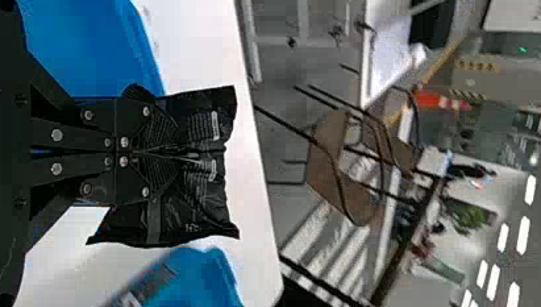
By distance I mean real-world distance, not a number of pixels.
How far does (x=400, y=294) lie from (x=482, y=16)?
875.7 centimetres

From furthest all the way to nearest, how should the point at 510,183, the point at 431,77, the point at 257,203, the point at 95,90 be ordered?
the point at 510,183 → the point at 431,77 → the point at 257,203 → the point at 95,90

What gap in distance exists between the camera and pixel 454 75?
6.920m

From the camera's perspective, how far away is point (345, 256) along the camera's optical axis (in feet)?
13.986

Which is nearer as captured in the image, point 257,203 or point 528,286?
point 257,203

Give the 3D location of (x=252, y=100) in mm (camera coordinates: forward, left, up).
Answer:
(1668, 108, 309)

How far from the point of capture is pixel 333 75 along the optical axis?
91.85 inches

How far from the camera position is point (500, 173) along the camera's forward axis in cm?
818.3

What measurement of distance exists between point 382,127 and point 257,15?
1001 millimetres

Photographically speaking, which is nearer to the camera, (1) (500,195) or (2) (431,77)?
(2) (431,77)

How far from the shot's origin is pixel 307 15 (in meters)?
1.176

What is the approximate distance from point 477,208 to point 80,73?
10.426m

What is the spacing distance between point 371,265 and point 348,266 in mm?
1715

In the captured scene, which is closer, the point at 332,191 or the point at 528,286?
the point at 332,191

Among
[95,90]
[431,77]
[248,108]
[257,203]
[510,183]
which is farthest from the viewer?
[510,183]

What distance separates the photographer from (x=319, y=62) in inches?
82.73

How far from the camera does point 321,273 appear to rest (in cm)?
359.3

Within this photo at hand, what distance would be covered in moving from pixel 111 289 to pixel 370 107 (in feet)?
5.572

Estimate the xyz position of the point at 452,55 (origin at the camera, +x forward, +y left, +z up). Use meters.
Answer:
(6.526, -4.205, 2.262)

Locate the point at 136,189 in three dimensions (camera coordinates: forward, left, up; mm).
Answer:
(149, 70, -19)

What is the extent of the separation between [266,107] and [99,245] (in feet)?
4.900

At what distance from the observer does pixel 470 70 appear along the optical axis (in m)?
6.687

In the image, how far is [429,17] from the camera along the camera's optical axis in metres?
1.116
